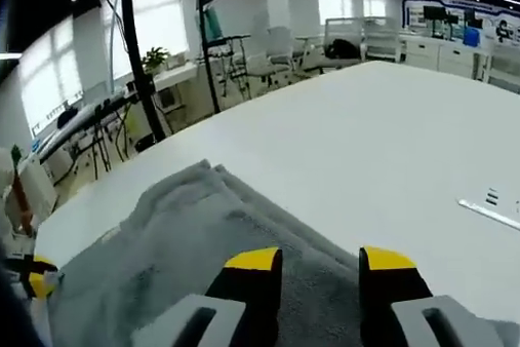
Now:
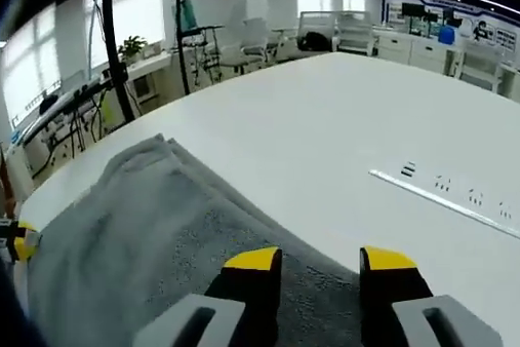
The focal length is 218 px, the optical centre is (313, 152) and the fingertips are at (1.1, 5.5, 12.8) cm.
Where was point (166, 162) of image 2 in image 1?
[219, 197]
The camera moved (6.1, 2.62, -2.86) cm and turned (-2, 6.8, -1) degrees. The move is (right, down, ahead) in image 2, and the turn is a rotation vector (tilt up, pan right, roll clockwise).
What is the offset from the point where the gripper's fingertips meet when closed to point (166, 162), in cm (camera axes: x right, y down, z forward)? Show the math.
Same point in image 1: (219, 197)
Lens distortion: significant, but it mostly cancels in the depth
Without the rotation = (219, 197) rotated by (2, -6.8, 1) degrees = (187, 190)
Disparity in y = 190 - 162 = 28 px
Pixels from centre = 190 - 152 = 38 px
Depth = (focal length * move down - pixels from centre * move ahead) / disparity = (218 * 2.62 - 38 * (-2.86)) / 28 = (571.16 - (-108.68)) / 28 = 679.84 / 28 = 24.3 cm
Right of the camera ≈ -19.7 cm
Down from the camera ≈ 1.4 cm
From the fingertips = (right, down, depth) - fingertips = (-19.7, 1.4, 24.3) - (1.1, 5.5, 12.8) = (-20.8, -4.1, 11.5) cm
Between the fingers? no
